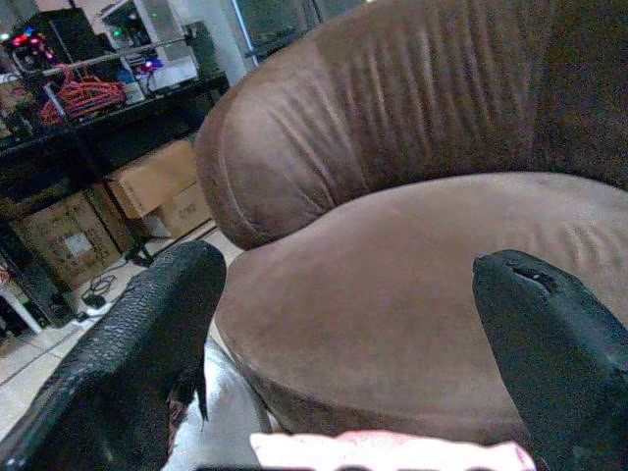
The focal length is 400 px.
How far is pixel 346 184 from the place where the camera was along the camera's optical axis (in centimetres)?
83.4

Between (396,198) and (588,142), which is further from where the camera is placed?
(396,198)

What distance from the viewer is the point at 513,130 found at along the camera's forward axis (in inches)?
26.97

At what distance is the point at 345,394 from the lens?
41.5 centimetres

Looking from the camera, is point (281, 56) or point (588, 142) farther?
point (281, 56)

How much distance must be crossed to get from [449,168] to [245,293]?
1.479 ft

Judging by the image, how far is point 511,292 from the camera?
0.082 m

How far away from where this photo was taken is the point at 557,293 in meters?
0.072

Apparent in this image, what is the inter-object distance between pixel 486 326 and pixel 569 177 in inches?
25.92

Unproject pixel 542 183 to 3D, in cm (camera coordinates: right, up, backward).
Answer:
(35.8, 8.1, -63.2)

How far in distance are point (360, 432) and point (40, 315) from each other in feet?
5.693

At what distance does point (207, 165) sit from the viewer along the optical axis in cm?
73.6

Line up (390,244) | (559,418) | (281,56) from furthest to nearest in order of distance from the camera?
(281,56), (390,244), (559,418)

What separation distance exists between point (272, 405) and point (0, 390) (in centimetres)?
133.2

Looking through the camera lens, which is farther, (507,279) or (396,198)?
(396,198)

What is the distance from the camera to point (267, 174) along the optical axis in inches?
29.56

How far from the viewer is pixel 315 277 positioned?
562mm

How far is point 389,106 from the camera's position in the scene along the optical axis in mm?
771

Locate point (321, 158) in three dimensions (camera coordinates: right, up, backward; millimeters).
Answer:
(8, 152, -804)

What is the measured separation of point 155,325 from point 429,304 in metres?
0.410

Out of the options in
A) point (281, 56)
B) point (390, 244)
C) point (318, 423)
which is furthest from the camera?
point (281, 56)

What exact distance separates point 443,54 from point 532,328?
2.460 ft

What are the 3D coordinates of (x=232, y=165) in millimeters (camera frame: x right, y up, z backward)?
(-155, 125, -728)
